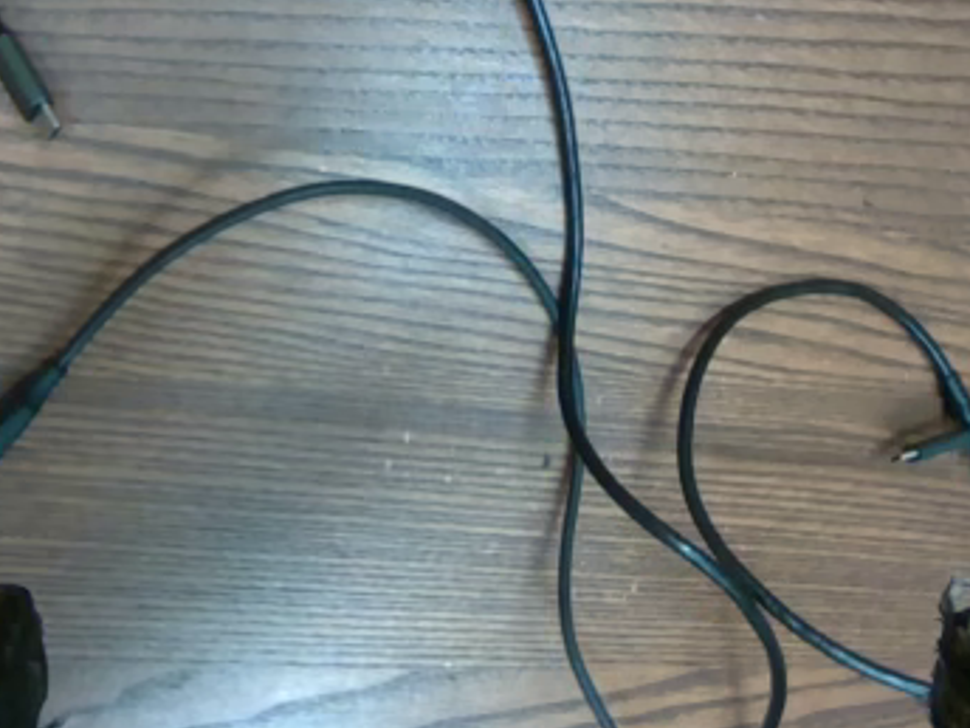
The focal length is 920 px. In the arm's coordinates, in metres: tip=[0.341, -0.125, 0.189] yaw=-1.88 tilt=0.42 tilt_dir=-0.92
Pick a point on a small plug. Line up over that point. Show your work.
Small plug: pixel (1, 427)
Spot straight below the gripper: (342, 359)
Gap right in the picture ≈ -0.096 m
Gap up in the picture ≈ -0.016 m
Picture right, in the arm's axes = (cos(yaw), sin(yaw)) = (cos(-1.88), sin(-1.88)) = (-0.304, -0.953)
Picture up, in the arm's axes = (-sin(yaw), cos(yaw)) = (0.953, -0.304)
Move = gap right × picture right + gap up × picture up = -0.096 × (-0.304, -0.953) + (-0.016) × (0.953, -0.304) = (0.014, 0.096) m
Target = tip + move = (0.341, -0.125) + (0.014, 0.096) = (0.355, -0.029) m
Length of the move = √(0.014² + 0.096²) = 0.097 m
Lined up before the move (within 0.02 m)? 0.097 ≥ 0.02, so no
